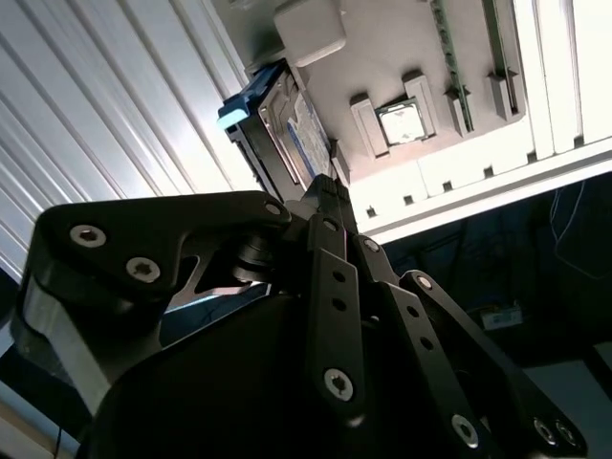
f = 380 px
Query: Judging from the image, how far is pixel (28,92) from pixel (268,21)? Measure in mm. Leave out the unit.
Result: 239
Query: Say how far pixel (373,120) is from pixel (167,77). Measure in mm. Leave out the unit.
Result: 187
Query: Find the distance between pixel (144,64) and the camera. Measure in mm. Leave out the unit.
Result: 331
